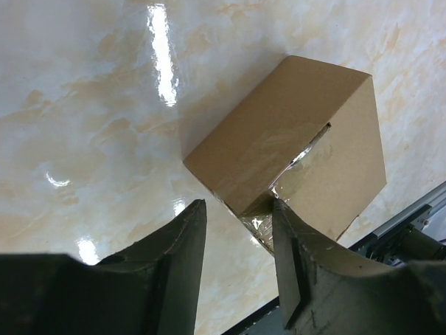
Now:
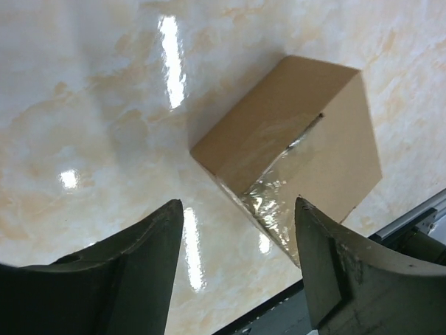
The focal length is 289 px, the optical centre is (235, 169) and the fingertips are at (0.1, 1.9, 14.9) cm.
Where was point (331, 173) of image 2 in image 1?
[336, 183]
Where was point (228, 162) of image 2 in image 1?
[226, 176]
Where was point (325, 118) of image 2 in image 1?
[332, 127]
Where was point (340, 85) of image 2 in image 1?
[349, 91]
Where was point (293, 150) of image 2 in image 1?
[297, 163]
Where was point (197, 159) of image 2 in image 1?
[191, 170]
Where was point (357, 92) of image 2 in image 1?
[366, 99]
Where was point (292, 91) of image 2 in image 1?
[295, 96]
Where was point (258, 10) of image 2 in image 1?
[258, 6]
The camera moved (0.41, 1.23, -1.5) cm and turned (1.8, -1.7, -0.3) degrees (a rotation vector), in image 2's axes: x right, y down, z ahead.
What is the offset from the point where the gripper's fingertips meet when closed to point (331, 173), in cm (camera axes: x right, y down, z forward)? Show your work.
In image 1: (336, 183)
Lens distortion: small
Without the rotation = (336, 183) rotated by (-1.8, 1.7, 0.3) degrees = (346, 193)
Disparity in y = 193 - 173 = 20 px
Pixels from centre = 193 - 169 = 24 px
Depth = (focal length * move down - pixels from centre * move ahead) / disparity = (289 * 1.23 - 24 * (-1.5)) / 20 = (355.47 - (-36)) / 20 = 391.47 / 20 = 19.6 cm
Right of the camera = (x - centre x) * depth / focal length = (331 - 235) * 19.6 / 289 = 6.5 cm
Down from the camera = (y - centre y) * depth / focal length = (173 - 169) * 19.6 / 289 = 0.3 cm
Offset = (right, down, depth) - fingertips = (6.5, 0.3, 19.6) - (0.1, 1.9, 14.9) = (6.4, -1.6, 4.7) cm
Is that point where the fingertips would close? no
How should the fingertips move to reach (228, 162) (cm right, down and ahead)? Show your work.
In image 1: (226, 176)
Lens distortion: small
Without the rotation = (226, 176) rotated by (-1.8, 1.7, 0.3) degrees = (235, 185)
Disparity in y = 185 - 162 = 23 px
Pixels from centre = 185 - 169 = 16 px
Depth = (focal length * move down - pixels from centre * move ahead) / disparity = (289 * 1.23 - 16 * (-1.5)) / 23 = (355.47 - (-24)) / 23 = 379.47 / 23 = 16.5 cm
Right of the camera = (x - centre x) * depth / focal length = (228 - 235) * 16.5 / 289 = -0.4 cm
Down from the camera = (y - centre y) * depth / focal length = (162 - 169) * 16.5 / 289 = -0.4 cm
Offset = (right, down, depth) - fingertips = (-0.4, -0.4, 16.5) - (0.1, 1.9, 14.9) = (-0.5, -2.3, 1.6) cm
Is that point where the fingertips would close? no
